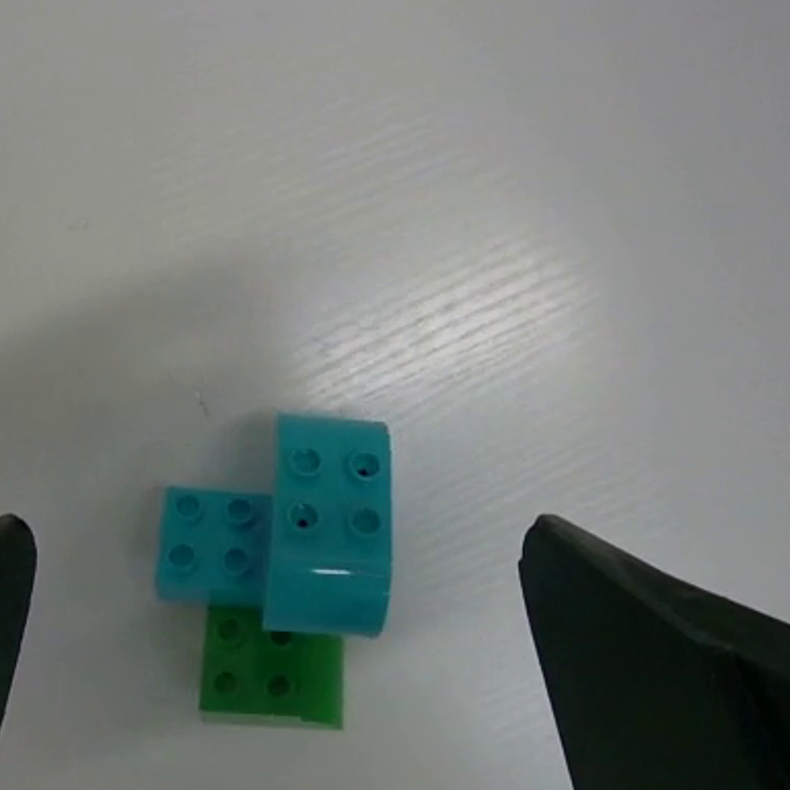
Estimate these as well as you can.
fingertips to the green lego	11.6 cm
